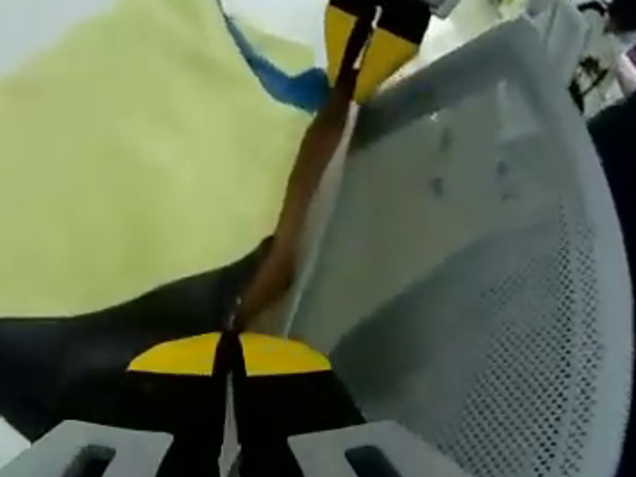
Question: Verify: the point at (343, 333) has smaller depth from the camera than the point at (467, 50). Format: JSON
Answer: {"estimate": true}

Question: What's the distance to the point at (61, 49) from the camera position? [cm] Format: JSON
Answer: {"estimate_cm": 21.5}

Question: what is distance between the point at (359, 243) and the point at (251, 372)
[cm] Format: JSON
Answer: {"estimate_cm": 18.4}

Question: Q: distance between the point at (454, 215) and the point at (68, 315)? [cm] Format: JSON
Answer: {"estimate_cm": 22.9}

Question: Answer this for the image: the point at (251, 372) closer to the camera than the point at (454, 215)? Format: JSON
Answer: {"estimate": true}

